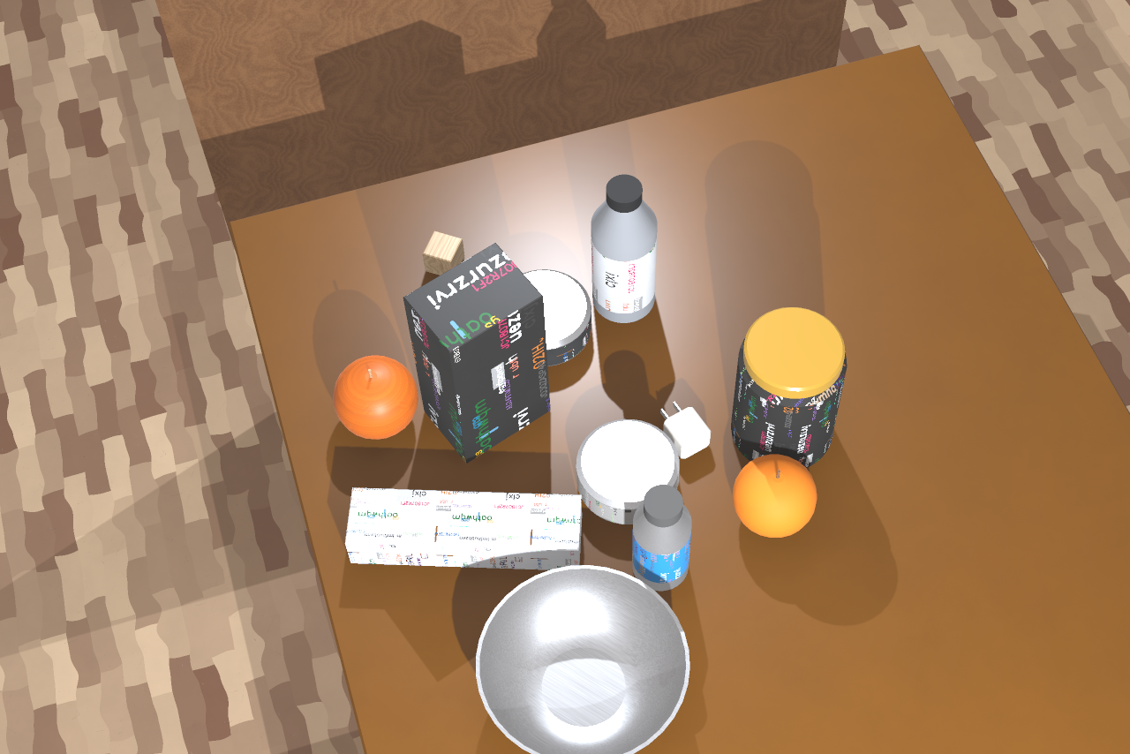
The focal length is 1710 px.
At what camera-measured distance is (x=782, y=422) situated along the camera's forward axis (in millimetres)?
1355

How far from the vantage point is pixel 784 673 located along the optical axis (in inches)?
52.55

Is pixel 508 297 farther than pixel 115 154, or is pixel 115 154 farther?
pixel 115 154

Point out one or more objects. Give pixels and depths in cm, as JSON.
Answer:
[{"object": "bottle", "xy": [623, 252], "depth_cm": 142.5}]

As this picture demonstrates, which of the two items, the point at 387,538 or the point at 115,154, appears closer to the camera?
the point at 387,538

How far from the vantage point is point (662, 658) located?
1320 millimetres

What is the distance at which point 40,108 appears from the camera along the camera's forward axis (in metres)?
2.513

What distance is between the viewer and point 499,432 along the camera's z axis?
1437mm

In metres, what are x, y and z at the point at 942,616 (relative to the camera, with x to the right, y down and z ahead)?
(0.300, 0.191, 1.357)

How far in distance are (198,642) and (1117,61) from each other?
1546 mm

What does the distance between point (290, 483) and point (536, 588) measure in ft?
2.941

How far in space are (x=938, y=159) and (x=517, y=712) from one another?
2.205 feet

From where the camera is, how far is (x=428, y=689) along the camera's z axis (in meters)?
1.336

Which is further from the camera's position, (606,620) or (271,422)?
(271,422)

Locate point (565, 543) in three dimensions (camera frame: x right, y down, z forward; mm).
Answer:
(0, 132, 1358)

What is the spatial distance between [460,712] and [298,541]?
2.747 ft

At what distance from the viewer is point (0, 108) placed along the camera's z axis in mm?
2516

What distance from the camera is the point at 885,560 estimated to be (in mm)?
1384
